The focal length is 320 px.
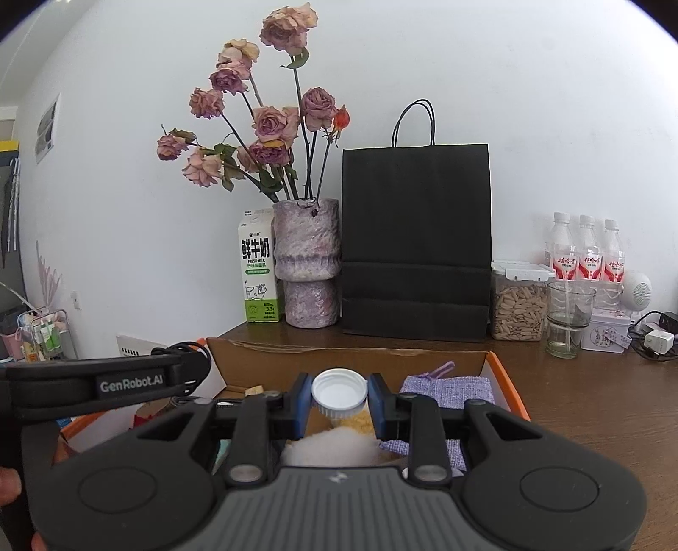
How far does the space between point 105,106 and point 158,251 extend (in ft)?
2.349

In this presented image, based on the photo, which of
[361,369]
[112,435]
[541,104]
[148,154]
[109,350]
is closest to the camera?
[112,435]

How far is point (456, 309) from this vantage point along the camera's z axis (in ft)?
1.615

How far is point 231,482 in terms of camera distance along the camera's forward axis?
52 millimetres

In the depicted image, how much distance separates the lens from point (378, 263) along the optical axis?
52.3cm

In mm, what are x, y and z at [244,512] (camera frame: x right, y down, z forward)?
(-16, 35, 43)

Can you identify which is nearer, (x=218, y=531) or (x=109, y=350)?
(x=218, y=531)

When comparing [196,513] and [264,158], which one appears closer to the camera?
[196,513]

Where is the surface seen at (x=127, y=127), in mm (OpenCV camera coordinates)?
(-722, -609, 764)

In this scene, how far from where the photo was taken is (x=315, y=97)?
41.5cm

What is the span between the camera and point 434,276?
49.5cm

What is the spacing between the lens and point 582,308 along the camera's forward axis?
14.98 inches

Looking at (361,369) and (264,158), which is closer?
(361,369)

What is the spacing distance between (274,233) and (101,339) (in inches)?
43.13

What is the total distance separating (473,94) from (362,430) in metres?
0.620

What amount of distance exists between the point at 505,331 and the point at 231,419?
0.507 m

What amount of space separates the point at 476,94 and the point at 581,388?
54.9cm

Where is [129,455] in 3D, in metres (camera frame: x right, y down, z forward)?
(-0.046, 0.033, 0.052)

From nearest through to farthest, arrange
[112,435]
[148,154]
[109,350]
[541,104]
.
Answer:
[112,435]
[541,104]
[148,154]
[109,350]

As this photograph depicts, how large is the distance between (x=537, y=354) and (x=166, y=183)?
97.9cm

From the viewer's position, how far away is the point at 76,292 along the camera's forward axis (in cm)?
109.8

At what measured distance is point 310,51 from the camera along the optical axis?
54.2 cm

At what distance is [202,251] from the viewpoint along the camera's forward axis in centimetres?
77.6
